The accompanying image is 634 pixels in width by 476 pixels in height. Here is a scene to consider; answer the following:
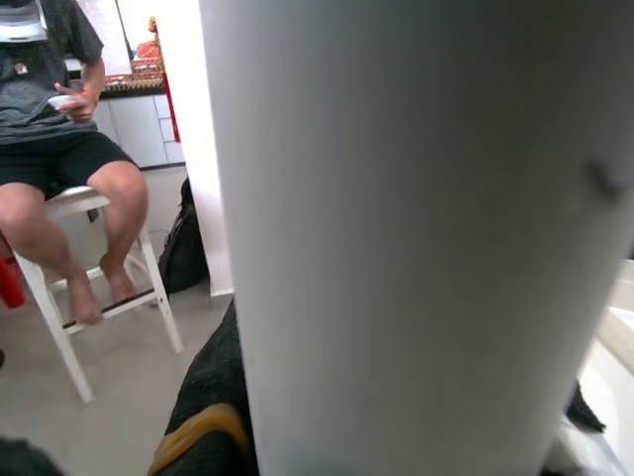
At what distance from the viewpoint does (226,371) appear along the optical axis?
65mm

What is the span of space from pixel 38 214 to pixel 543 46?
1.145 meters

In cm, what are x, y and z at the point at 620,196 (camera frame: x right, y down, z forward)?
(3.1, -0.4, 4.0)

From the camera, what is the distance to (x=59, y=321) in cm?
113.1

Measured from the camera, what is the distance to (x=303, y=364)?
0.163 ft

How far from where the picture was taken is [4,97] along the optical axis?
0.976 m

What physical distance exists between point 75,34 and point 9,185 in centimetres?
50.3

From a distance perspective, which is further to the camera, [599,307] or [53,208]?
[53,208]

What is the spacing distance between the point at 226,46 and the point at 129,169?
1.161 metres

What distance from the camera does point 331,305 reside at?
0.150 feet

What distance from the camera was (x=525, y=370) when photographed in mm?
50

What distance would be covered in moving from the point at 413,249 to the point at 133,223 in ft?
3.950

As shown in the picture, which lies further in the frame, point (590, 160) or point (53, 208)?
point (53, 208)

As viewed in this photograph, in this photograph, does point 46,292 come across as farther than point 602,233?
Yes

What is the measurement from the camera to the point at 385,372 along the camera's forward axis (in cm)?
4.8

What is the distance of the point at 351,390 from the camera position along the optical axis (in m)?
0.049

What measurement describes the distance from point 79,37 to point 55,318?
2.637 feet

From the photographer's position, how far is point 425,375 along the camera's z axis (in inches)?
1.89

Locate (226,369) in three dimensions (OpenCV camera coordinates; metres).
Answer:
(-0.015, 0.022, 0.065)

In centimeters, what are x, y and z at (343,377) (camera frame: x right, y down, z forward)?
(0.3, 1.7, 4.8)

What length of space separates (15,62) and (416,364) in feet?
4.218
